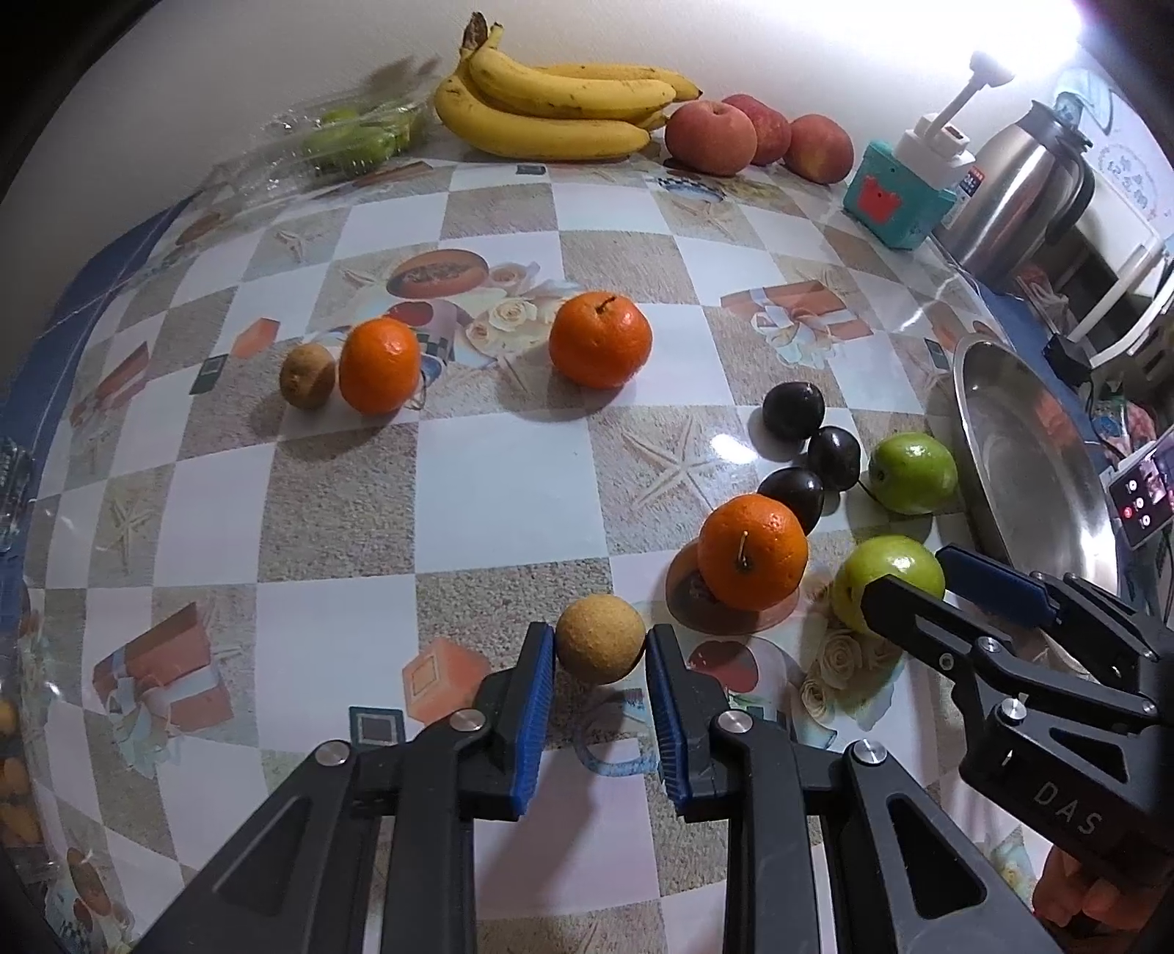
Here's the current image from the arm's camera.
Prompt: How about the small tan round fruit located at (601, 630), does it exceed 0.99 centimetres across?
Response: yes

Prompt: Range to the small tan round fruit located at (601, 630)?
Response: 0.115 metres

